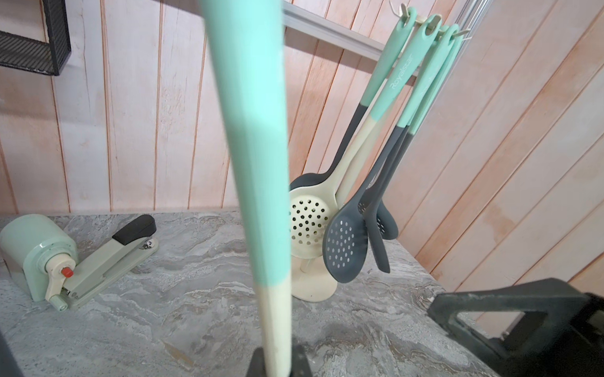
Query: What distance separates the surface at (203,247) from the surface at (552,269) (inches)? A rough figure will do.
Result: 26
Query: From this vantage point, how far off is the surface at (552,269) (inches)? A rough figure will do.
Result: 21
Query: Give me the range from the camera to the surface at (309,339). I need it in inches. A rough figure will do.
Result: 16
